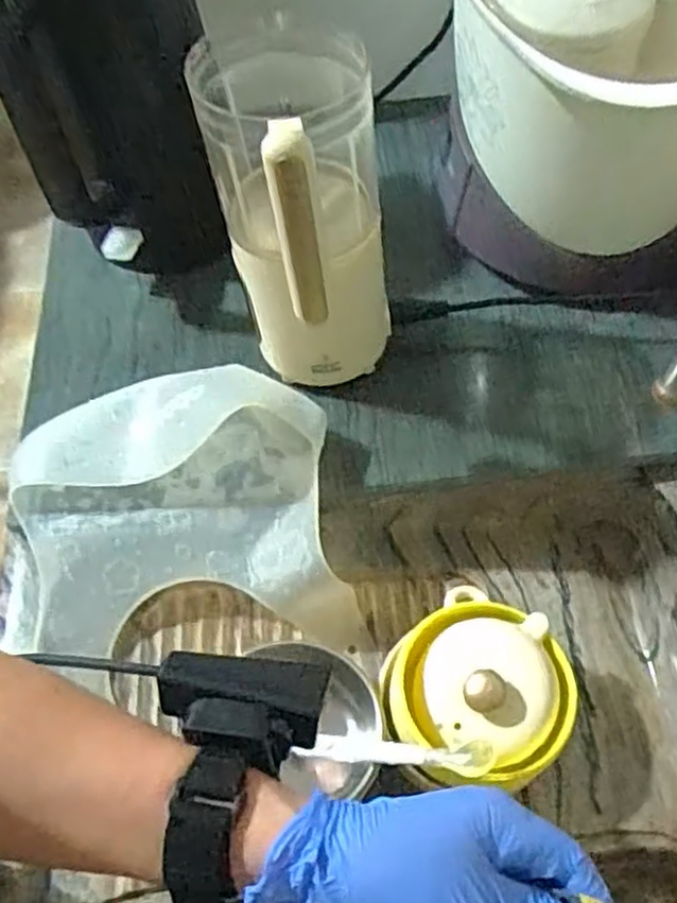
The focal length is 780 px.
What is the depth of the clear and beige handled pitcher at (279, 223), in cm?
53.7
